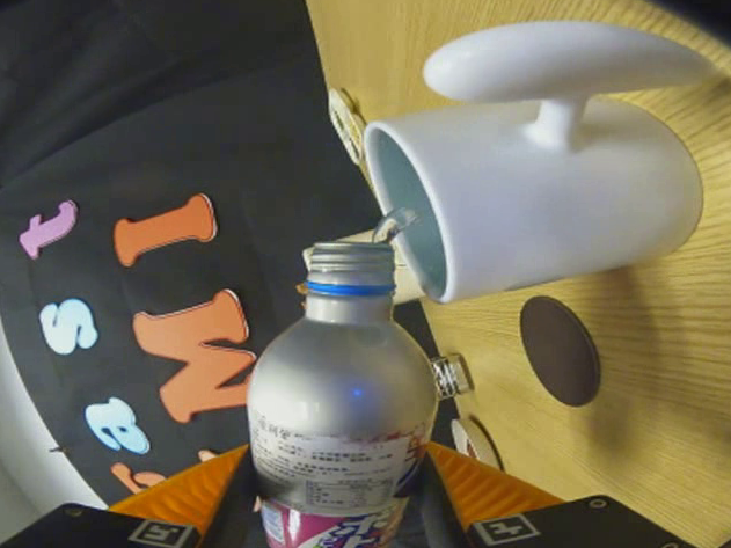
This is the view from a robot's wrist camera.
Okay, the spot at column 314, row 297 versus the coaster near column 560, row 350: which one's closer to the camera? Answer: The spot at column 314, row 297
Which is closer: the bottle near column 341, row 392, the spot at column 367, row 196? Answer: The bottle near column 341, row 392
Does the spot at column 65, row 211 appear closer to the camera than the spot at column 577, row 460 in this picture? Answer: No
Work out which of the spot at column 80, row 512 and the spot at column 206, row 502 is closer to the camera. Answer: The spot at column 80, row 512
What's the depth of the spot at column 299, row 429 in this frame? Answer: 9.4 centimetres
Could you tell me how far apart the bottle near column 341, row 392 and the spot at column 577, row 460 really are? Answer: 24.6 centimetres
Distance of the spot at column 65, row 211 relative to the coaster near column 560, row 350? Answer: 113.7 centimetres
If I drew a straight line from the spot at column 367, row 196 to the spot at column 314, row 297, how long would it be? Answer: 77.2 centimetres
